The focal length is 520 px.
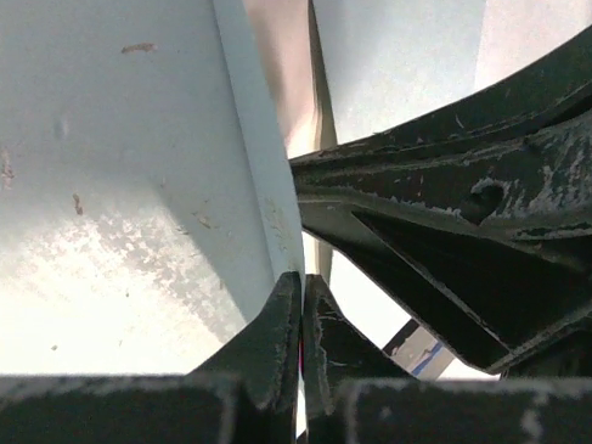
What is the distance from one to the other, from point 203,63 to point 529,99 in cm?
7.2

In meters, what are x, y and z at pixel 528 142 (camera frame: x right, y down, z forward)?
(0.040, -0.014, 0.089)

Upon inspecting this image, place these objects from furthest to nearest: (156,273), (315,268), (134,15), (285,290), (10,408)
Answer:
(315,268)
(156,273)
(285,290)
(134,15)
(10,408)

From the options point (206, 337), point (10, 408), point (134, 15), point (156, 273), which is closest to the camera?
point (10, 408)

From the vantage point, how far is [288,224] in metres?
0.148

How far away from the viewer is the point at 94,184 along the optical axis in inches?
4.72

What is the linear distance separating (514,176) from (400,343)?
0.252 meters

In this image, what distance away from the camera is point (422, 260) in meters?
0.127

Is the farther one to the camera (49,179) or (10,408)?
(49,179)

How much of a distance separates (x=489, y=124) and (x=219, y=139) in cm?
6.9

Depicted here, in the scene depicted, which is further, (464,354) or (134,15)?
(464,354)

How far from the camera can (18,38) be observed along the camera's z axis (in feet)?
0.307

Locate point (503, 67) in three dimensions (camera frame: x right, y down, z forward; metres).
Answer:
(0.093, -0.069, 0.231)

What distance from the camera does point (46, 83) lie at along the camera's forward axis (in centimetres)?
10.1

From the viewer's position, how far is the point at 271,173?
0.144 meters

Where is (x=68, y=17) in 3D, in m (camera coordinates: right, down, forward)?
(-0.042, -0.038, 0.097)

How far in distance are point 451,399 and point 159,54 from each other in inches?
4.01

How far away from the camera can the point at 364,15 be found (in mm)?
151

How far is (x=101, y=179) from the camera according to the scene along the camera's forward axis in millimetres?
120

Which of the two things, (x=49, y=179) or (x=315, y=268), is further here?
(x=315, y=268)

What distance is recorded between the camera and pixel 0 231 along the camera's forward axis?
11.0 cm

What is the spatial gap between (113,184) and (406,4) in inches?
4.11
